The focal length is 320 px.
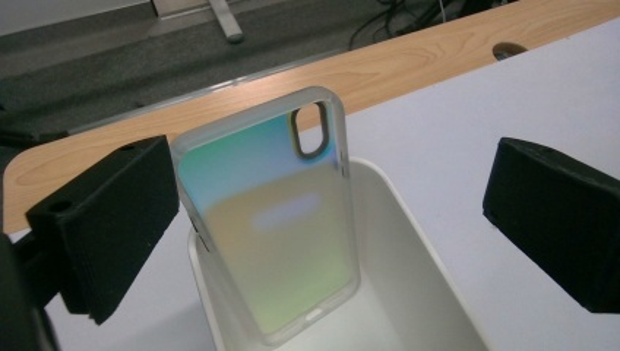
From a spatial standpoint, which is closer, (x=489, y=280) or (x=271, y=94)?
(x=489, y=280)

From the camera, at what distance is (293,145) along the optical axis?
0.138m

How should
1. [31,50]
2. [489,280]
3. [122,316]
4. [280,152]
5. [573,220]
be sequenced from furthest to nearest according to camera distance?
[31,50] → [489,280] → [122,316] → [280,152] → [573,220]

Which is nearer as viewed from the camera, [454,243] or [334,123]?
[334,123]

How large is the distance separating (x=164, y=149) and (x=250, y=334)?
152 mm

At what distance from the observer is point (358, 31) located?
1447 millimetres

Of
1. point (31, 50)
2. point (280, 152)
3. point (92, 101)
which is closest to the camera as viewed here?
point (280, 152)

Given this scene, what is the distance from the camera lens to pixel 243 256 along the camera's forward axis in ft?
0.521

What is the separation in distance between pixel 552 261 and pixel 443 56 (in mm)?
368

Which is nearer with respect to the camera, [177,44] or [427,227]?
[427,227]

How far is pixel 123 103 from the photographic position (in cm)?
119.1

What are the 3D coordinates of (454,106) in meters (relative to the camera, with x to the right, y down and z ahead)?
(0.142, -0.069, 0.313)

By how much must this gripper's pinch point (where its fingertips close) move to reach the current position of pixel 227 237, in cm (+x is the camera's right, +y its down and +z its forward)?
(-4.3, 3.3, 3.9)

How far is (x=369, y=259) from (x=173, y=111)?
24.6cm

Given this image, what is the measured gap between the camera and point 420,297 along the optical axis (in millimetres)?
157

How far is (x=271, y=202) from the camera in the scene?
15.2cm

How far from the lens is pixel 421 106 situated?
0.311 m

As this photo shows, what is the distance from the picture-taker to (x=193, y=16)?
4.807 feet

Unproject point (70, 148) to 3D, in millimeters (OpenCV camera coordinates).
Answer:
(-223, -25, 294)

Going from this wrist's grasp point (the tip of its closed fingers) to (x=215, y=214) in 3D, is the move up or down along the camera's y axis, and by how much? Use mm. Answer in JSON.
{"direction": "down", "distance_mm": 21}

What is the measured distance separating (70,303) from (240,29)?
4.903ft

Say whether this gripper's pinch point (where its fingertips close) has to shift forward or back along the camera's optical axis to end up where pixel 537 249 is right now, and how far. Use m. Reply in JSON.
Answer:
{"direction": "back", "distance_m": 0.033}

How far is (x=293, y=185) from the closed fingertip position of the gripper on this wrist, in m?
0.047

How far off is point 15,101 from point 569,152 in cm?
162.9

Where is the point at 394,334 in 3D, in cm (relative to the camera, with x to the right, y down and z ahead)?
(5.3, 10.1, 20.1)

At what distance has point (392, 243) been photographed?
16.6cm

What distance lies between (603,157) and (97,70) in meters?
1.548
